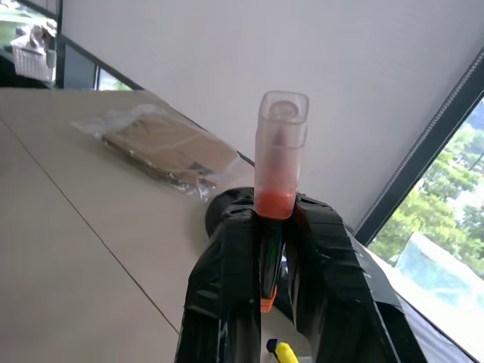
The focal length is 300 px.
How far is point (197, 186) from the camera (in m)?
0.50
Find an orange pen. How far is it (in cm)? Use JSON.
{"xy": [279, 150], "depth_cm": 7.5}
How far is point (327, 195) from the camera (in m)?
0.70
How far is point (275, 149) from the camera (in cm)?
7.6
